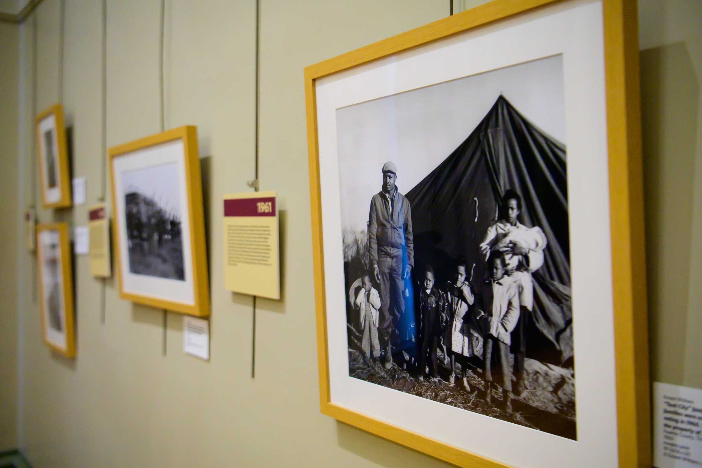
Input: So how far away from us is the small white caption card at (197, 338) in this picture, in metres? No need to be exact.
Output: 1.31
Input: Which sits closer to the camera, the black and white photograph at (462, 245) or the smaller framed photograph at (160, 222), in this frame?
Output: black and white photograph
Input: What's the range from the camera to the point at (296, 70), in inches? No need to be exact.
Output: 41
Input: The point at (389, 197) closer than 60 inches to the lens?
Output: Yes.
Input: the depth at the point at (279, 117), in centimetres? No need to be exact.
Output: 107
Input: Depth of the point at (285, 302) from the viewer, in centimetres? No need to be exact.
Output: 106
